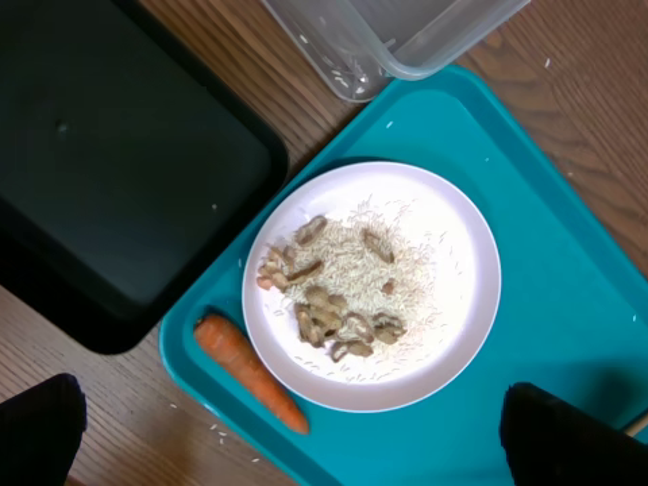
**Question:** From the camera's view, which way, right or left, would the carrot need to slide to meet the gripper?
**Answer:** right

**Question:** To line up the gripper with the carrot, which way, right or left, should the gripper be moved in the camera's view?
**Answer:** left

